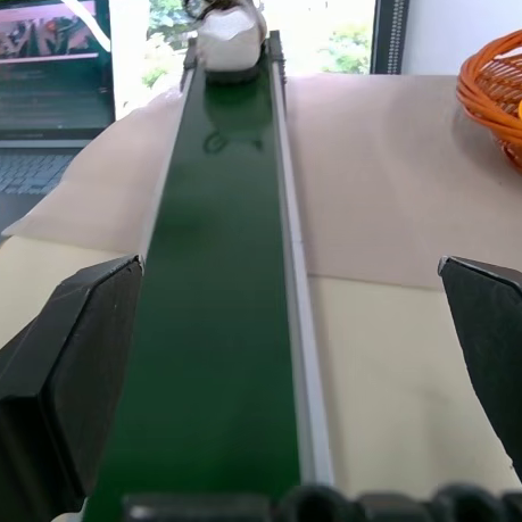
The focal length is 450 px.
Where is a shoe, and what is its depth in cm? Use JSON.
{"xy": [231, 26], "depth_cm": 41.7}
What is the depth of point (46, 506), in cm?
6.5
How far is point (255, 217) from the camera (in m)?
0.256
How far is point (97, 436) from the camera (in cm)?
7.3
